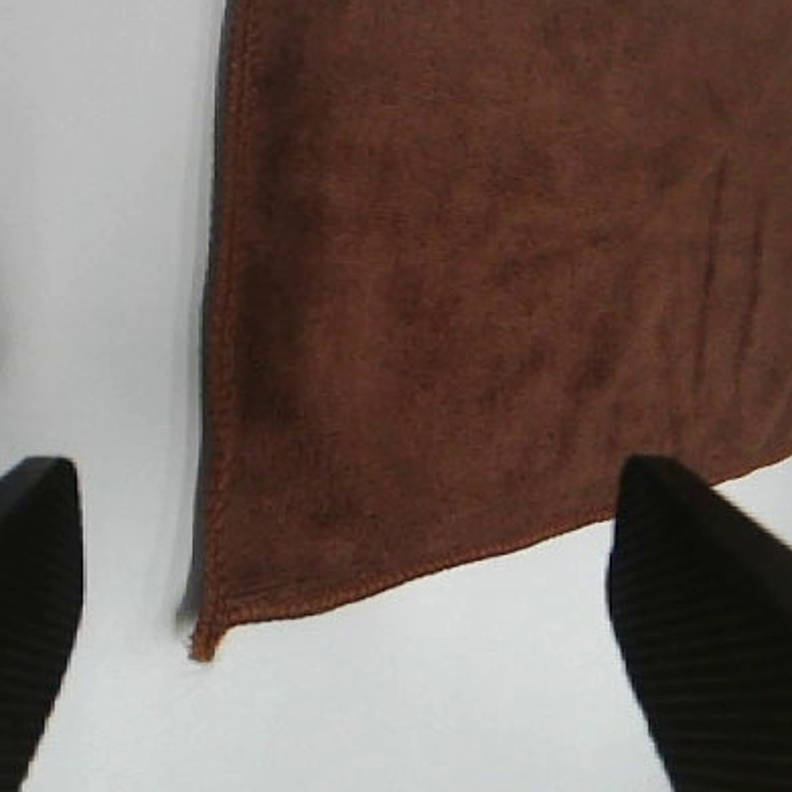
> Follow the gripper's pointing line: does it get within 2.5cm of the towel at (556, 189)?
No.
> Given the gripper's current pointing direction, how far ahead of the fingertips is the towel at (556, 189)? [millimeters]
139mm.
